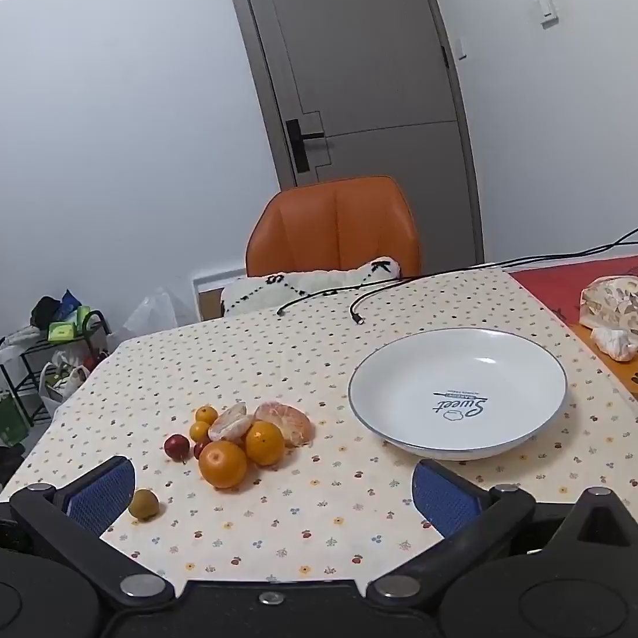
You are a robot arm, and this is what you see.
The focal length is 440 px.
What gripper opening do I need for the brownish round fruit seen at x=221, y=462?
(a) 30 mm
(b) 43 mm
(b) 43 mm
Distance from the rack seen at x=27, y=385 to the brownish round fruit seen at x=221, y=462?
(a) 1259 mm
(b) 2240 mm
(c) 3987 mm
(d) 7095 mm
(b) 2240 mm
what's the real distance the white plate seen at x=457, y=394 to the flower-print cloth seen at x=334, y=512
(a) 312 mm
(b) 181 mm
(b) 181 mm
